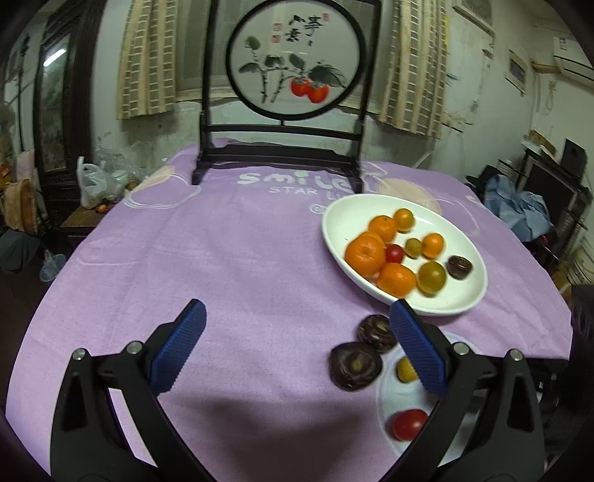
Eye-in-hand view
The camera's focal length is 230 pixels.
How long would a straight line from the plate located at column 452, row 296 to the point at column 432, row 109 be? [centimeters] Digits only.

95.3

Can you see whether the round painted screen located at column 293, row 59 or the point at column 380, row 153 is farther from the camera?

point at column 380, row 153

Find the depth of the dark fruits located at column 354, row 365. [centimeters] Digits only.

15.5

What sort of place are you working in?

A cluttered indoor room

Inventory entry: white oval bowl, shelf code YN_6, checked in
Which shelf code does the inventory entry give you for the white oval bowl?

YN_6

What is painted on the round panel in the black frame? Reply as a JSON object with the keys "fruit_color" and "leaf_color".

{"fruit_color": "red", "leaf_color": "green"}

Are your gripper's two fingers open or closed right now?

The two fingers are open, with a wide gap between them.

